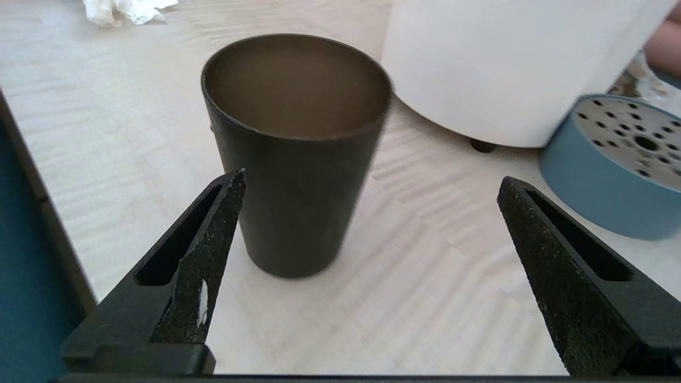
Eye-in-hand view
Query: The cup located at (295, 159) vs pixel (467, 182), which is nearer the lens?
Result: cup located at (295, 159)
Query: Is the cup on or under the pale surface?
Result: On
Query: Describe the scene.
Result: A black tapered cup stands on a pale surface with a wood-like grain, between the two black fingers of a gripper. Behind it is a large white rounded object, with a blue round object with a perforated top to the right. A crumpled white piece of tissue or paper lies at the top left.
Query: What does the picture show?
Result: A gripper's two black fingers reach toward a black cup on a pale surface, with a white object and a blue perforated-top object behind.
